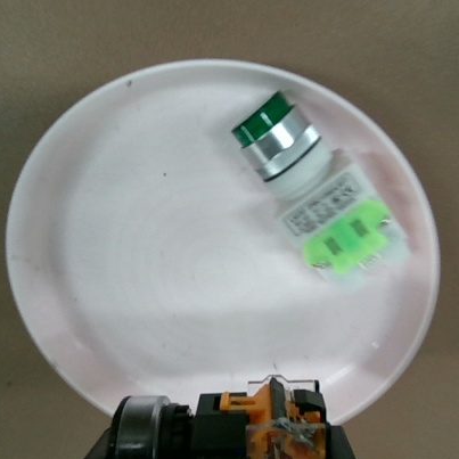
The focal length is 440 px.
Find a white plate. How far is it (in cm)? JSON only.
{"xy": [160, 284], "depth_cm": 21.2}
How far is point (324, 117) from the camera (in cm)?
16.5
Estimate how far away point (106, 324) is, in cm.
22.2
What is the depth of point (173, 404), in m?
0.144
